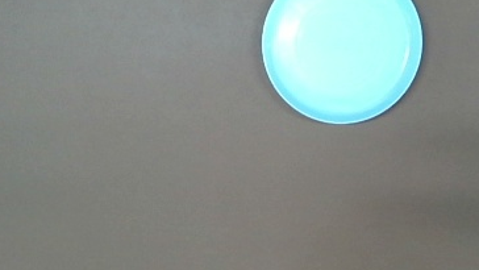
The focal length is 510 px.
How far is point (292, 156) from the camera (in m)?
0.636
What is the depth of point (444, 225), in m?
0.632
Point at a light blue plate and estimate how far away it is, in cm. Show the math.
Pixel: (342, 34)
Edges: (262, 42), (421, 42)
Span in the image = 421 - 262 = 159 px
Physical span ≈ 18.6 cm
Depth = focal length × physical span / span in the image = 510 × 18.6 / 159 = 59.7 cm
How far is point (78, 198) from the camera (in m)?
0.667
